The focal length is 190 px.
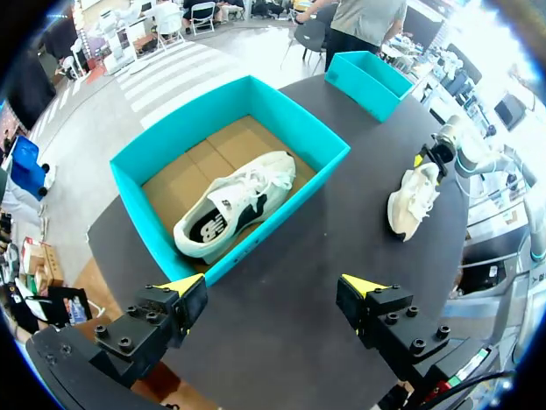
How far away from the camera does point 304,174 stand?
0.441 metres

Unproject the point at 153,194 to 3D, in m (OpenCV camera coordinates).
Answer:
(-0.283, -0.025, 0.375)

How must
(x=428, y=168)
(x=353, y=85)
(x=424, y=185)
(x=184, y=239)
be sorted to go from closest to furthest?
(x=184, y=239)
(x=424, y=185)
(x=428, y=168)
(x=353, y=85)

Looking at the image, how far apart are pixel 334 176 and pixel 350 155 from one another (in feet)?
0.333

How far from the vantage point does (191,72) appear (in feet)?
5.632

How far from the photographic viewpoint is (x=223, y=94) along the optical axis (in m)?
0.366

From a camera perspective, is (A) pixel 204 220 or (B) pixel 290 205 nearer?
(B) pixel 290 205

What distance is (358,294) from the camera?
78 mm

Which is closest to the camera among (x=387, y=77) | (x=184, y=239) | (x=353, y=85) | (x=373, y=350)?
(x=184, y=239)

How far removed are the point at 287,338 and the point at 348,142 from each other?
1.801ft

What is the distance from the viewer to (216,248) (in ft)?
0.997

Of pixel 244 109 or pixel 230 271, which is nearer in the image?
pixel 230 271

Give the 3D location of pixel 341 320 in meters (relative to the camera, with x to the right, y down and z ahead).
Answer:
(0.155, 0.261, 0.341)

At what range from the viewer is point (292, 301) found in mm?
347

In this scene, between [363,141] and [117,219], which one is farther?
[363,141]

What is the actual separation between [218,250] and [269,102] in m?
0.345

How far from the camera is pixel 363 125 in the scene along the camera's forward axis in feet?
1.815

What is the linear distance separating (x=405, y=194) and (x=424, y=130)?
0.589 metres

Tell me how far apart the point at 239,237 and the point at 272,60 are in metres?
2.579

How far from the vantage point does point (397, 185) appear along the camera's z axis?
487 millimetres

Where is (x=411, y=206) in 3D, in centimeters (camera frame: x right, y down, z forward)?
(35.1, 0.2, 37.5)

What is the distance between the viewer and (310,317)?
1.111 ft

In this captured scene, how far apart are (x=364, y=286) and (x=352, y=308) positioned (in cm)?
1.3
